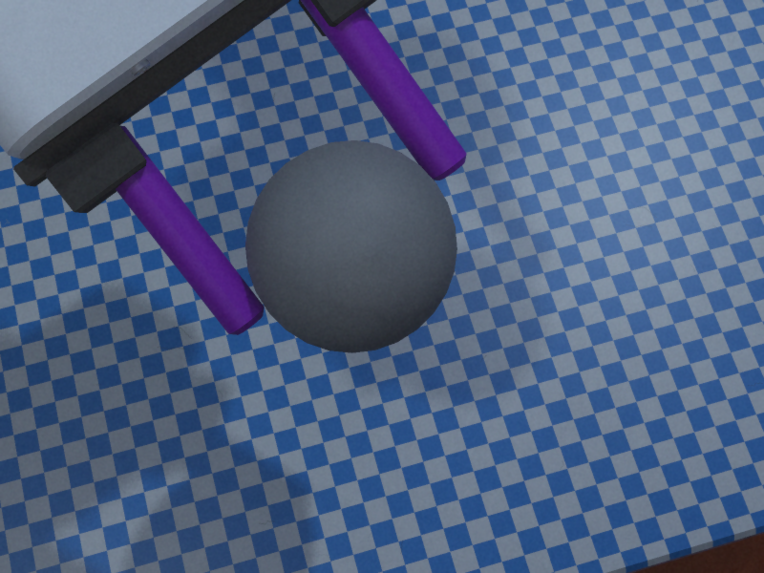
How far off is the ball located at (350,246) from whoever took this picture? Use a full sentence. The estimated depth of the ball located at (350,246) from the camera is 25.5 centimeters.
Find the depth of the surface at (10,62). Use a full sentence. From the look of it, the surface at (10,62) is 23.9 centimeters from the camera.
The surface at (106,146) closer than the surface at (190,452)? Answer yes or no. Yes.
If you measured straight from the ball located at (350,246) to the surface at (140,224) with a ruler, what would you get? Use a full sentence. The segment joining the ball located at (350,246) and the surface at (140,224) has a length of 18.0 centimeters.
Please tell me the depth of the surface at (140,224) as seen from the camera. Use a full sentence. The surface at (140,224) lies at roughly 41.2 centimeters from the camera.
